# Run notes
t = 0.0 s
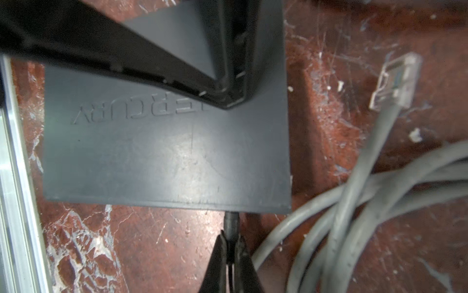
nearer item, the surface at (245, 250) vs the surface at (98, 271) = surface at (245, 250)
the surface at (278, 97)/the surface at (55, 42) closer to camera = surface at (55, 42)
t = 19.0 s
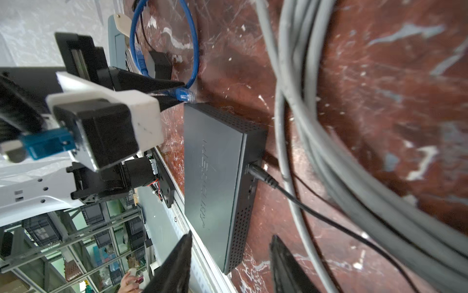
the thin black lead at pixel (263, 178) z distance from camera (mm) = 125
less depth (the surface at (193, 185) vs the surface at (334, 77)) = surface at (334, 77)
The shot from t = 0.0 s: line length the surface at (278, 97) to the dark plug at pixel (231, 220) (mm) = 61
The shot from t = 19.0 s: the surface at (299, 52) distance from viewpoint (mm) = 97
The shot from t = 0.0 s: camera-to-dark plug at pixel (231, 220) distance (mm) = 85
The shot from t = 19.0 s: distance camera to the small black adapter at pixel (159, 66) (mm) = 241
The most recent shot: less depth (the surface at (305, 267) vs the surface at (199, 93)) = surface at (305, 267)
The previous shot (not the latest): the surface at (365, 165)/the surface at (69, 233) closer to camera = surface at (365, 165)
